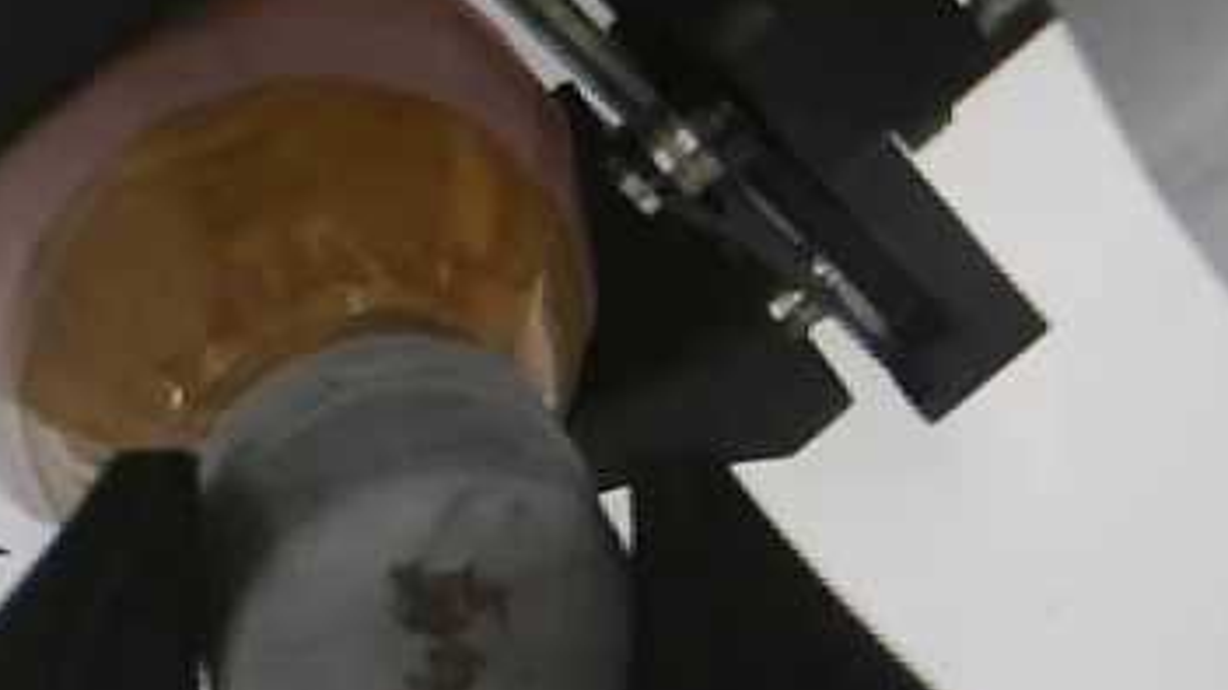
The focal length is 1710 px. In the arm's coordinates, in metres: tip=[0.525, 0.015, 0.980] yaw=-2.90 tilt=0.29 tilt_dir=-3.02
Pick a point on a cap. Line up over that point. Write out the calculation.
Cap: pixel (421, 632)
Where the gripper would land: (422, 594)
Gap right in the image ≈ -0.004 m
Gap up in the image ≈ 0.009 m, after correcting for the viewing angle (in raw pixels, the point is below the landing spot)
Image right, in the arm's axes = (cos(yaw), sin(yaw)) = (cos(-2.90), sin(-2.90)) = (-0.971, -0.239)
Image up, in the arm's axes = (-sin(yaw), cos(yaw)) = (0.239, -0.971)
Move = gap right × image right + gap up × image up = -0.004 × (-0.971, -0.239) + 0.009 × (0.239, -0.971) = (0.006, -0.008) m
Target = tip + move = (0.525, 0.015) + (0.006, -0.008) = (0.531, 0.007) m
Distance to move = √(0.006² + (-0.008)²) = 0.010 m
Lined up to begin with (within 0.02 m)? 0.010 < 0.02, so yes
